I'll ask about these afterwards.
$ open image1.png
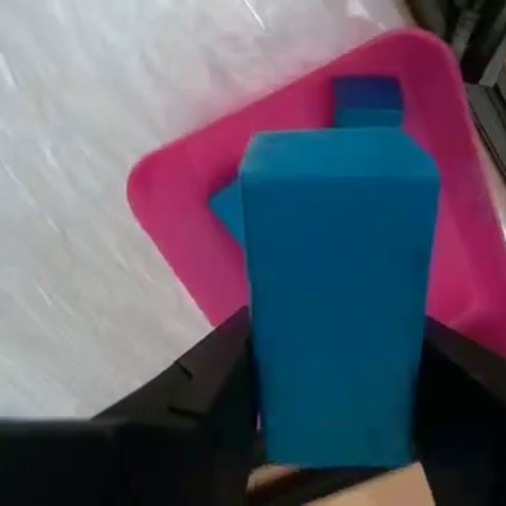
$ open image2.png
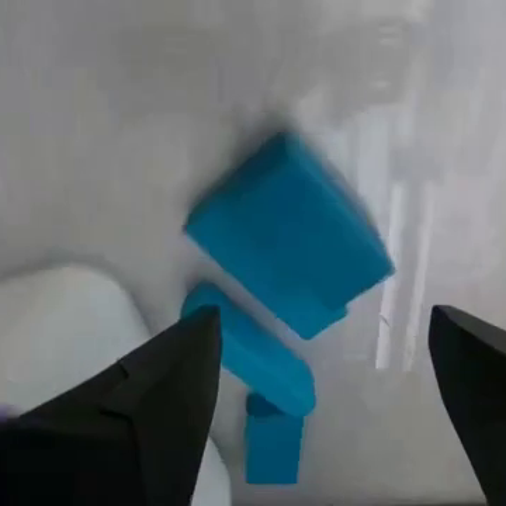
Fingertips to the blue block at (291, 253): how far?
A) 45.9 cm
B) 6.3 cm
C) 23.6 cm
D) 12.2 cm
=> B)
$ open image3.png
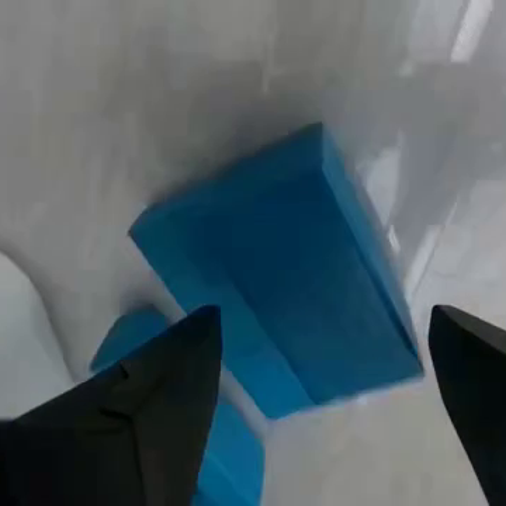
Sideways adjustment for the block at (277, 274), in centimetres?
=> left: 1.1 cm
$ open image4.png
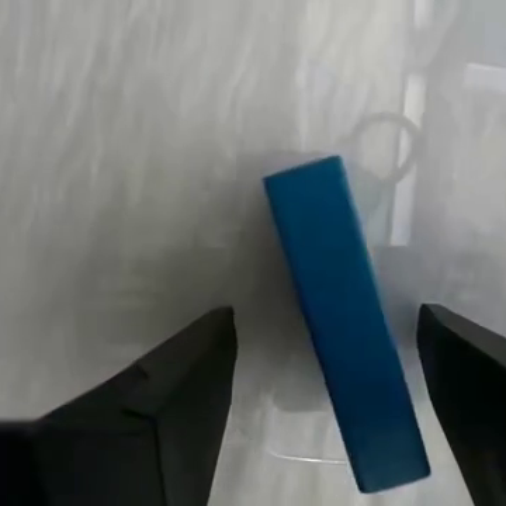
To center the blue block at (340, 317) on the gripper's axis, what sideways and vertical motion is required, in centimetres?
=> right: 0.2 cm and up: 1.3 cm
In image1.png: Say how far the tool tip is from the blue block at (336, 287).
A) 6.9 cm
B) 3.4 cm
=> B)
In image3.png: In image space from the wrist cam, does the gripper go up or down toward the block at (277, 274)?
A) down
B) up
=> B)
